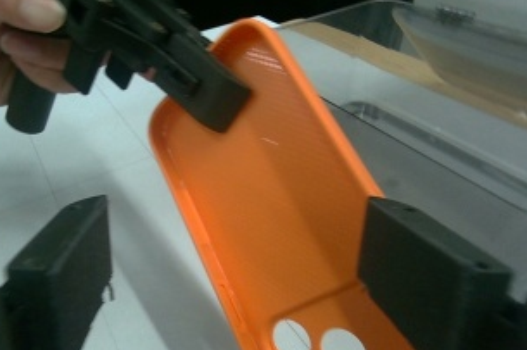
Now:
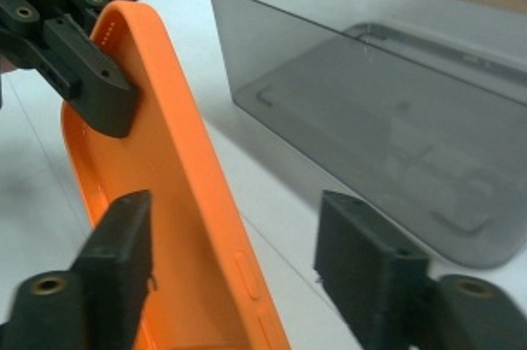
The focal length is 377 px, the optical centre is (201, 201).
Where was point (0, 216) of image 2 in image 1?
out of view
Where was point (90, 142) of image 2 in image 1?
moved
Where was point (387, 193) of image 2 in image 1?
hidden
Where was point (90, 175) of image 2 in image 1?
moved
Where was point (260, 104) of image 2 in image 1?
hidden
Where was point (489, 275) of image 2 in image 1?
hidden
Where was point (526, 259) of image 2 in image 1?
hidden
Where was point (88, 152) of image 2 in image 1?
moved
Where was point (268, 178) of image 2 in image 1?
hidden
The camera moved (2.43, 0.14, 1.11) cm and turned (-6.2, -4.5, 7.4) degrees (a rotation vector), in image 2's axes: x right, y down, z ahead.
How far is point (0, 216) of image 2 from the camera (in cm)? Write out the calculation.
Match in image 1: out of view, so can't triangulate
Estimated depth ≈ 28.9 cm
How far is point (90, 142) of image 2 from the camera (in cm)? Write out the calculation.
Match in image 1: it moved, so can't triangulate
Estimated depth ≈ 15.8 cm
